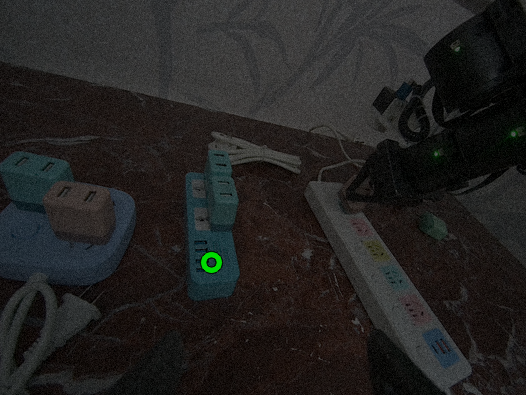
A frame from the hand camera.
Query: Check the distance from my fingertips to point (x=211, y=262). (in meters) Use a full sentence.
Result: From the end effector fingertips to point (x=211, y=262) it is 0.163 meters.
